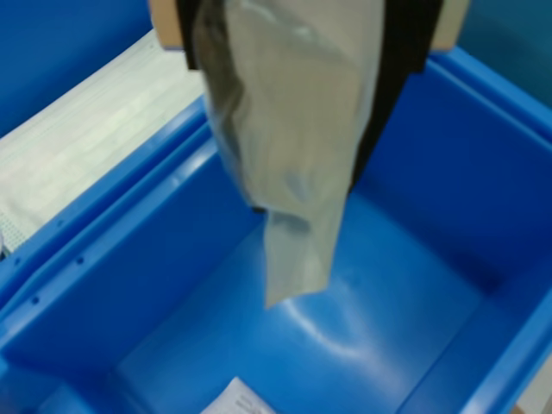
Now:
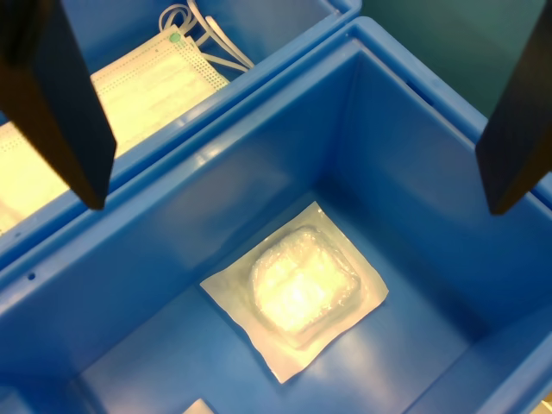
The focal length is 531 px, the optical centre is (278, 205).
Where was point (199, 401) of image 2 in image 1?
[235, 379]
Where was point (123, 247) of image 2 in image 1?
[159, 229]
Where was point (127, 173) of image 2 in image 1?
[157, 156]
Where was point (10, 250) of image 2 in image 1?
[56, 238]
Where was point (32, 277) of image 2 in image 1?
[80, 261]
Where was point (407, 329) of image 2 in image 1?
[424, 290]
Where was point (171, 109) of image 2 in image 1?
[172, 106]
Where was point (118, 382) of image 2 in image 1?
[154, 370]
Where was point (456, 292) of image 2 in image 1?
[467, 250]
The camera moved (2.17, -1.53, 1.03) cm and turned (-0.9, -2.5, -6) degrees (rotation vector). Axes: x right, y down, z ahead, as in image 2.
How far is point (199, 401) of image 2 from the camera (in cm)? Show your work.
Same point in image 1: (235, 379)
Lens distortion: small
With the camera's turn undone = (235, 379) rotated by (0.9, 2.5, 6) degrees = (241, 365)
Disparity in x = 241 - 199 = 42 px
Pixels from centre = 241 - 278 = -37 px
Depth = (focal length · move right - pixels from centre · move ahead) / disparity = (531 · 2.17 - (-37) · 1.03) / 42 = (1152.27 - (-38.11)) / 42 = 1190.38 / 42 = 28.3 cm
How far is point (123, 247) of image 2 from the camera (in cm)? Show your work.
Same point in image 1: (159, 229)
Lens distortion: small
With the camera's turn undone = (159, 229) rotated by (0.9, 2.5, 6) degrees = (182, 209)
Disparity in x = 182 - 123 = 59 px
Pixels from centre = 182 - 278 = -96 px
Depth = (focal length · move right - pixels from centre · move ahead) / disparity = (531 · 2.17 - (-96) · 1.03) / 59 = (1152.27 - (-98.88)) / 59 = 1251.15 / 59 = 21.2 cm
